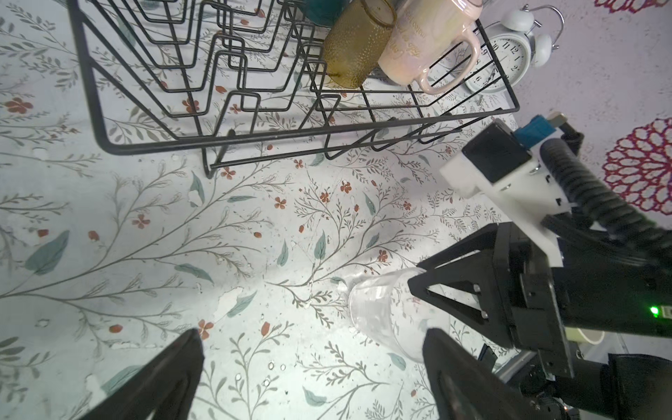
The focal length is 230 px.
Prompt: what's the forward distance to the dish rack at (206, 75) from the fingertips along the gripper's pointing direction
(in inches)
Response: 9.0 in

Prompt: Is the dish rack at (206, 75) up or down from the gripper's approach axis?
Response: up

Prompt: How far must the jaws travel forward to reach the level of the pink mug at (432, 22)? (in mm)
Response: 287 mm

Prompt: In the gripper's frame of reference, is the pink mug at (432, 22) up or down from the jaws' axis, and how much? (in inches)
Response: 5.8 in up

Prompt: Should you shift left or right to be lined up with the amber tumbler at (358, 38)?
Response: right

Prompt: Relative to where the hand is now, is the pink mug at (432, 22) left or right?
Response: right

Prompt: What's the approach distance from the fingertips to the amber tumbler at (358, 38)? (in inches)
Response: 10.2 in

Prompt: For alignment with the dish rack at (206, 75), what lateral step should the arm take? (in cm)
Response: 12.3 cm left

